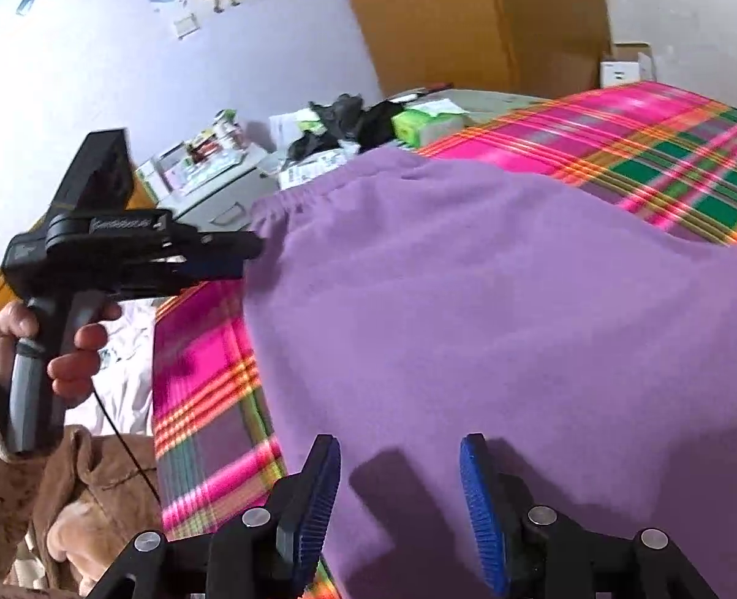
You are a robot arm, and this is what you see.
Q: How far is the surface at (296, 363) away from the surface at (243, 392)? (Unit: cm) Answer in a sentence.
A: From the surface at (296, 363) to the surface at (243, 392) it is 4.3 cm.
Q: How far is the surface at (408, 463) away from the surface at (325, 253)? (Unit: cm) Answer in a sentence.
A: From the surface at (408, 463) to the surface at (325, 253) it is 14.5 cm.
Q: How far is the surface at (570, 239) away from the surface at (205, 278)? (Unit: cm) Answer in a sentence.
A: From the surface at (570, 239) to the surface at (205, 278) it is 24.2 cm.
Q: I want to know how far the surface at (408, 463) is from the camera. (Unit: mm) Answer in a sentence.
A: The surface at (408, 463) is at a depth of 127 mm.
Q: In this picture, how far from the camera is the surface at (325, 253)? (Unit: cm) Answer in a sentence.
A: The camera is separated from the surface at (325, 253) by 23.5 cm.
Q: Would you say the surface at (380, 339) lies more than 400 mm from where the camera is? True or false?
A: False.
